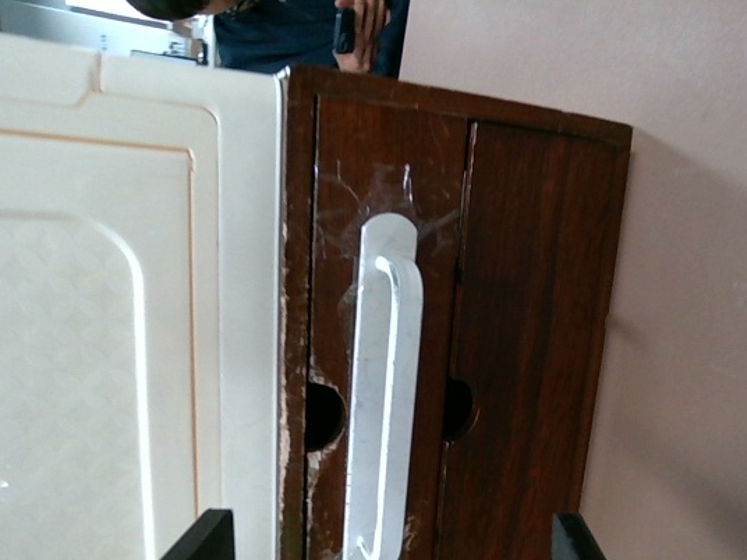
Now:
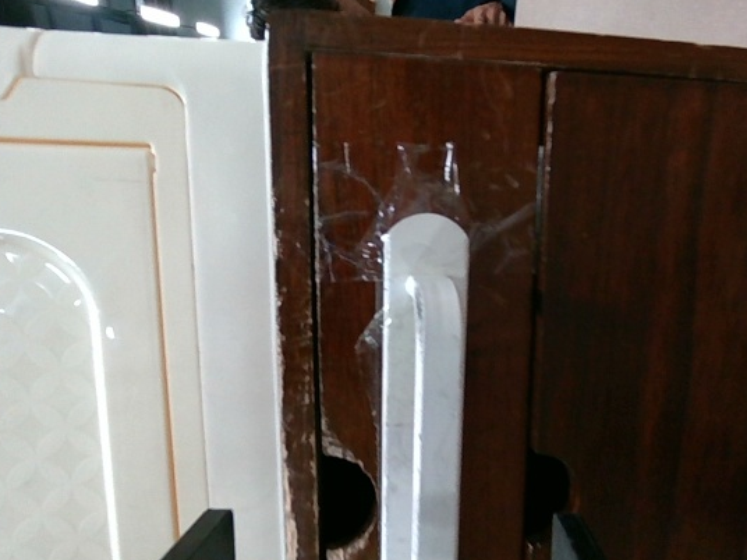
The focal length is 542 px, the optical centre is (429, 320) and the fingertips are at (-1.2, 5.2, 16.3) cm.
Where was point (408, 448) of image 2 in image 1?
[374, 375]
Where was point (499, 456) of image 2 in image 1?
[428, 381]
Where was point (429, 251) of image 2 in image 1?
[392, 239]
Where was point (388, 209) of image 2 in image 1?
[364, 209]
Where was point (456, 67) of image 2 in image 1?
[414, 114]
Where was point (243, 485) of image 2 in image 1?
[247, 406]
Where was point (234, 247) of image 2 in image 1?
[250, 230]
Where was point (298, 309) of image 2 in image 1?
[299, 277]
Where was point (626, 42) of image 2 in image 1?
[520, 106]
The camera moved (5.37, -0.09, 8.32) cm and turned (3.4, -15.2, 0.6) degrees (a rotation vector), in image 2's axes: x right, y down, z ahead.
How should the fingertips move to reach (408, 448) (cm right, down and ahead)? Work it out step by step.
In image 1: (374, 375)
Lens distortion: small
With the camera's turn undone = (374, 375) rotated by (-3.4, 15.2, -0.6) degrees = (520, 408)
Shift in x = 520 - 408 = 112 px
Pixels from centre = 520 - 429 = 91 px
Depth = (focal length * move right - pixels from centre * move ahead) / shift = (542 * 5.37 - 91 * 8.32) / 112 = (2910.54 - 757.12) / 112 = 2153.42 / 112 = 19.2 cm
Right of the camera = (x - centre x) * depth / focal length = (408 - 429) * 19.2 / 542 = -0.7 cm
Down from the camera = (y - centre y) * depth / focal length = (448 - 320) * 19.2 / 542 = 4.5 cm
From the fingertips = (right, down, depth) - fingertips = (-0.7, 4.5, 19.2) - (-1.2, 5.2, 16.3) = (0.5, -0.7, 2.9) cm
Would closing now pinch that exact spot? no
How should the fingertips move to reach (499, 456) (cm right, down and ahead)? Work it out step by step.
In image 1: (428, 381)
Lens distortion: small
With the camera's turn undone = (428, 381) rotated by (-3.4, 15.2, -0.6) degrees = (577, 416)
Shift in x = 577 - 499 = 78 px
Pixels from centre = 577 - 429 = 148 px
Depth = (focal length * move right - pixels from centre * move ahead) / shift = (542 * 5.37 - 148 * 8.32) / 78 = (2910.54 - 1231.36) / 78 = 1679.18 / 78 = 21.5 cm
Right of the camera = (x - centre x) * depth / focal length = (499 - 429) * 21.5 / 542 = 2.8 cm
Down from the camera = (y - centre y) * depth / focal length = (456 - 320) * 21.5 / 542 = 5.4 cm
From the fingertips = (right, down, depth) - fingertips = (2.8, 5.4, 21.5) - (-1.2, 5.2, 16.3) = (4.0, 0.2, 5.2) cm
Would closing now pinch that exact spot? no
